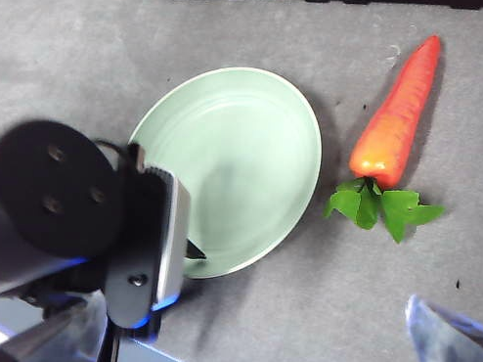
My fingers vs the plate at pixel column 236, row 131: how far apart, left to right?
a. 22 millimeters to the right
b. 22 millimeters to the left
b
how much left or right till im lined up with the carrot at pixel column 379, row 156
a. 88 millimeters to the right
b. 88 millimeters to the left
a
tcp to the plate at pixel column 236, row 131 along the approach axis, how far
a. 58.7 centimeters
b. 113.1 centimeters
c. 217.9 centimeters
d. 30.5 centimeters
d
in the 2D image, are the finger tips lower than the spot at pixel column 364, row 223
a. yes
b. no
a
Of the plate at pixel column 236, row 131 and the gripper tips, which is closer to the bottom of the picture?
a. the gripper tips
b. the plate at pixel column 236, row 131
a
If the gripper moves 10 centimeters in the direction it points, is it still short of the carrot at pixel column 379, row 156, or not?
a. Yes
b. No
a
